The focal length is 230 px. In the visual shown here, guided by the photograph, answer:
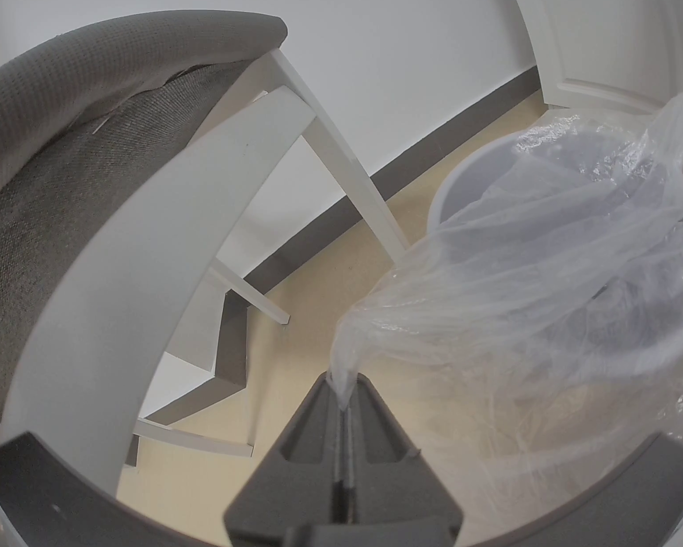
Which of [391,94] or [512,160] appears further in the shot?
[391,94]

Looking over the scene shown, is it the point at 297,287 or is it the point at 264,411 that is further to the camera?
the point at 297,287

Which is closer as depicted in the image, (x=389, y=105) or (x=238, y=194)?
(x=238, y=194)

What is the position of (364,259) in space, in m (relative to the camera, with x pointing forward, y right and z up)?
(0.570, 0.057, 0.036)

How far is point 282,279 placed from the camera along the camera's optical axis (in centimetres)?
72.0

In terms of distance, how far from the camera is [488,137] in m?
0.545

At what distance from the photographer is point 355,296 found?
1.702ft

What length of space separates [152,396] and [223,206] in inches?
29.71

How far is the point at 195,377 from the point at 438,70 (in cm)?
101.2

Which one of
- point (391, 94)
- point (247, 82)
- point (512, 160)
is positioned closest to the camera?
point (247, 82)

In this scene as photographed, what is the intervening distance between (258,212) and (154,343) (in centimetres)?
57.7

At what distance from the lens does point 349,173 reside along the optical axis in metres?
0.212

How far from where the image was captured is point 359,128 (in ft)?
1.670

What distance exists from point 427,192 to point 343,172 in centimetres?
44.4

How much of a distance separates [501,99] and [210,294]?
1.110m

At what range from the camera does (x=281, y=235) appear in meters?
0.637

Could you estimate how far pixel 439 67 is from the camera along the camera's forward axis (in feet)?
1.443

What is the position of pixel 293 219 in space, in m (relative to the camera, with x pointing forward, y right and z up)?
(0.619, -0.135, 0.149)

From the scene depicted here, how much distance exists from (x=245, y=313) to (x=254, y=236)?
0.878ft

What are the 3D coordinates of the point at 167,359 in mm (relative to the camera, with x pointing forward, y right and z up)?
(428, -392, -201)

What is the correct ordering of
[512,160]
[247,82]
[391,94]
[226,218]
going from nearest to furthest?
[226,218], [247,82], [512,160], [391,94]

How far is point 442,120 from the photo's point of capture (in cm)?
53.9

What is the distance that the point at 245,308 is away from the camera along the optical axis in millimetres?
739
